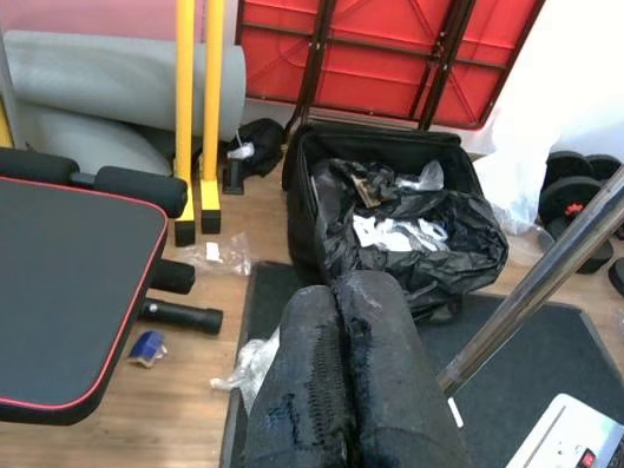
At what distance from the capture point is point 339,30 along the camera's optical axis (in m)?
1.278

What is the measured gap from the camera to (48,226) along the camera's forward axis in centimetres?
56.0

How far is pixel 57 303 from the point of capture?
49.2cm

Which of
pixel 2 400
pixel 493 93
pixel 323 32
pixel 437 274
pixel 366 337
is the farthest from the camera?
pixel 493 93

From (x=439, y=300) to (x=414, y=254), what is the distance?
0.117 meters

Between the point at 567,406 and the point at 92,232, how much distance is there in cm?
98.4

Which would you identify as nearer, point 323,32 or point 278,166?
point 323,32

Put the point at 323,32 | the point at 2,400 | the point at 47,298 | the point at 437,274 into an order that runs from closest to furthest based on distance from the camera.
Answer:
the point at 2,400, the point at 47,298, the point at 437,274, the point at 323,32

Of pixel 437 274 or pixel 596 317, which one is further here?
pixel 596 317

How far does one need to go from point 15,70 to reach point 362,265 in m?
0.819

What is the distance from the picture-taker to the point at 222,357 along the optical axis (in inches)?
38.68

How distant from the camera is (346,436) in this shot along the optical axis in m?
0.067

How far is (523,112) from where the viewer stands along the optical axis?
1.542 meters

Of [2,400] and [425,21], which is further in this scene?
[425,21]

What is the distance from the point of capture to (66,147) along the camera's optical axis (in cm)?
107.4

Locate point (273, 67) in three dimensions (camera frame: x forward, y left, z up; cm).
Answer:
(134.0, 10.8, 47.5)

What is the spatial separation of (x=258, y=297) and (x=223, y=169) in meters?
0.495

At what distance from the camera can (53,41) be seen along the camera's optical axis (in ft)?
3.342

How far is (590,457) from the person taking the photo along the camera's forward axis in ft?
3.032

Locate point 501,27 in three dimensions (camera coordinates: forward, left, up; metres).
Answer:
(1.308, -0.535, 0.580)

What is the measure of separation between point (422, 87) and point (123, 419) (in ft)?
3.777

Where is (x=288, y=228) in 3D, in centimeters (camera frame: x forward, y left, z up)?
(119.2, 5.6, 1.5)

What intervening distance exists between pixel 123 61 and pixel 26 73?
7.68 inches
